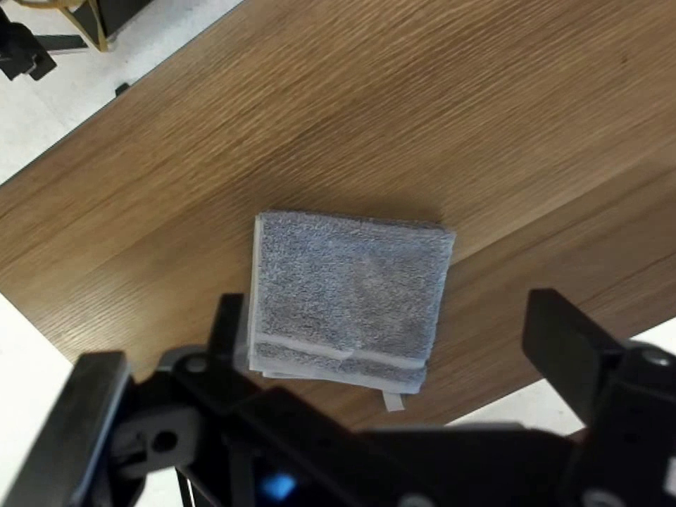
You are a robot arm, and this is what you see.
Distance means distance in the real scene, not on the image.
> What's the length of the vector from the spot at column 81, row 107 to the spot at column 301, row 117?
~82.6 cm
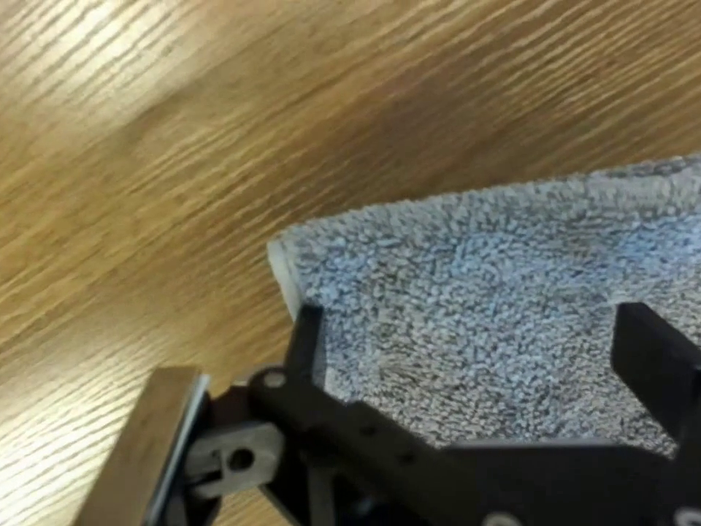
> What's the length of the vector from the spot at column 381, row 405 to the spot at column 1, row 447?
~14.5 cm
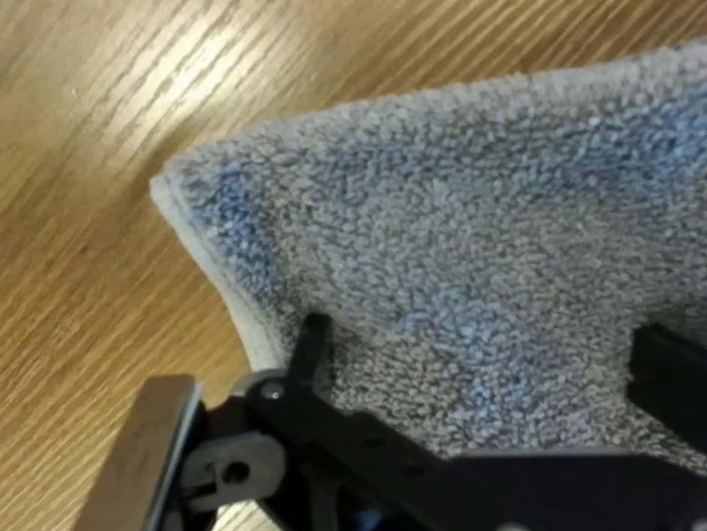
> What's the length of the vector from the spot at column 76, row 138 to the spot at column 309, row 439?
~11.6 cm
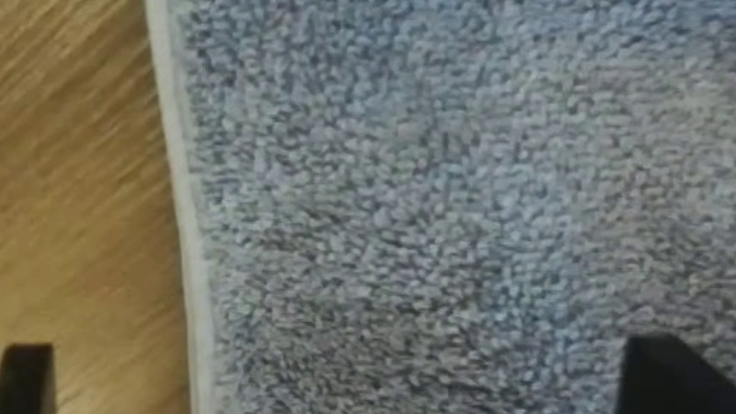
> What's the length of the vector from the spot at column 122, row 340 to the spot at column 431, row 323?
~7.6 cm
